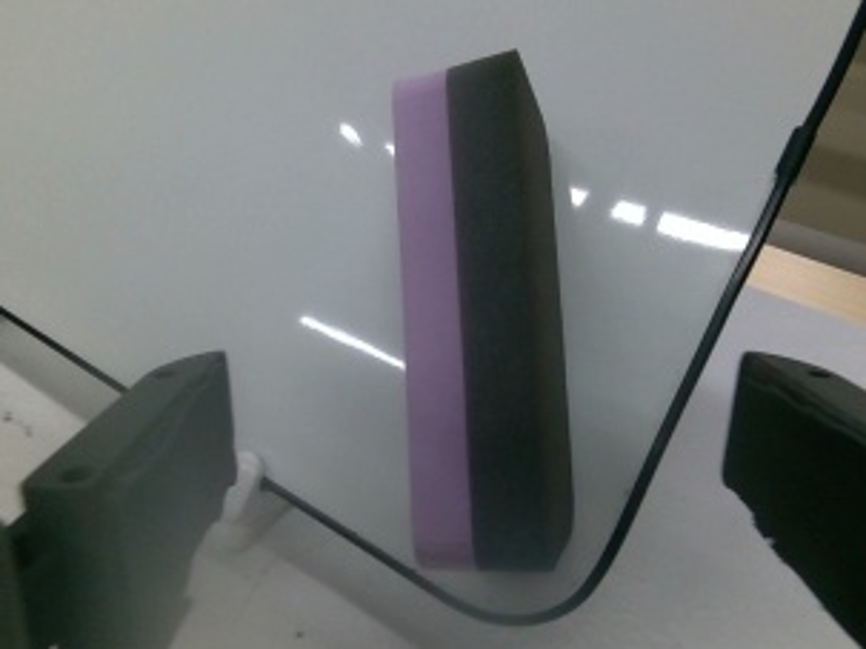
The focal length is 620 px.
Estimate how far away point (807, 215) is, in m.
1.313
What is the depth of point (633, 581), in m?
0.208
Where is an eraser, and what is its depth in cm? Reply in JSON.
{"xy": [493, 501], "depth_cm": 12.1}
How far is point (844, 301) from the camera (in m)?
0.383
